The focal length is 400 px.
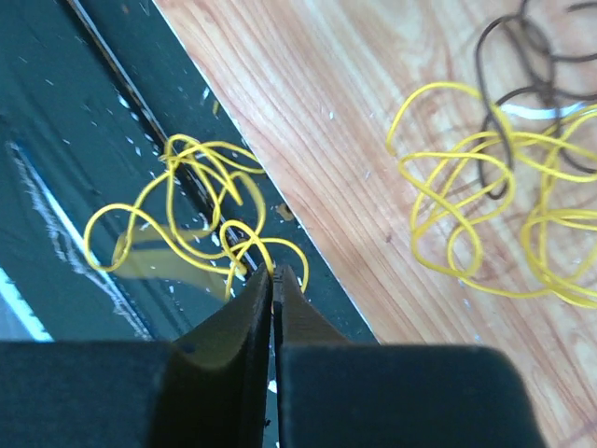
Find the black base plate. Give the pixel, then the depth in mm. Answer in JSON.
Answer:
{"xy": [3, 103], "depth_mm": 196}

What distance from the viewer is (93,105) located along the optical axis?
191mm

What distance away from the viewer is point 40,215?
0.672 feet

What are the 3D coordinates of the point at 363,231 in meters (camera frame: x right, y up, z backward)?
(0.029, -0.003, -0.181)

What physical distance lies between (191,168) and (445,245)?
0.412ft

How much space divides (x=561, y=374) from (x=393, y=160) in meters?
0.121

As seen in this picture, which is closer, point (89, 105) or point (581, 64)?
point (581, 64)

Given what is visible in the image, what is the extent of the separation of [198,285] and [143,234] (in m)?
0.038

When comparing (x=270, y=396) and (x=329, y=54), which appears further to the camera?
(x=329, y=54)

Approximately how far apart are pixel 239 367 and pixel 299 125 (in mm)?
137

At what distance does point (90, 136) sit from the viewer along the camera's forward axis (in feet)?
0.638

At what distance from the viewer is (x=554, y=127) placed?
158 millimetres

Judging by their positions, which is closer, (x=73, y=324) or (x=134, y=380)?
(x=134, y=380)

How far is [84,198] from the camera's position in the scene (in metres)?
0.202

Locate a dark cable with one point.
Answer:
(576, 58)

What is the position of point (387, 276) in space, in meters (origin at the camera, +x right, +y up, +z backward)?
(0.040, -0.024, -0.184)

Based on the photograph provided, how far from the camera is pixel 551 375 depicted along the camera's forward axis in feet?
0.590

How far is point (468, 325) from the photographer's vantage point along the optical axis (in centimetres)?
18.2

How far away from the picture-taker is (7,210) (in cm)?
20.7
